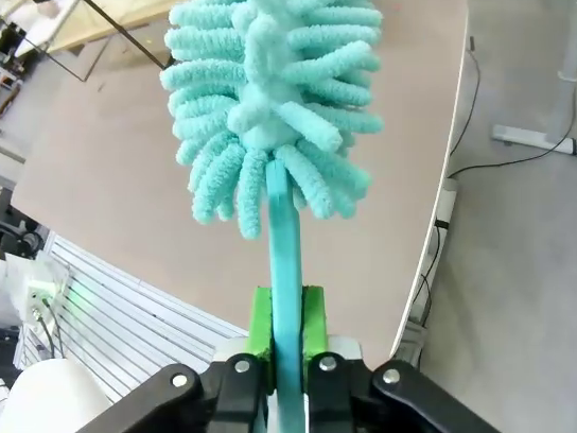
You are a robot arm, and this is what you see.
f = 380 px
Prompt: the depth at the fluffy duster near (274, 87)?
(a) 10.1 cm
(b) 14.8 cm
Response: (a) 10.1 cm

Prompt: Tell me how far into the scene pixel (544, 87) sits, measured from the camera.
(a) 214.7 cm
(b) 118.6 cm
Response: (b) 118.6 cm

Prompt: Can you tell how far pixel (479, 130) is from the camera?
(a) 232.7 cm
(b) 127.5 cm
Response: (b) 127.5 cm

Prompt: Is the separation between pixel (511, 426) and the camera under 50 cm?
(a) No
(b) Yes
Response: (a) No

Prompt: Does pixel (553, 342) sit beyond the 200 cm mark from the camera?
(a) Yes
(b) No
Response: (b) No

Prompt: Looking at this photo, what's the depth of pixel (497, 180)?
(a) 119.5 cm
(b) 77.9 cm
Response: (a) 119.5 cm

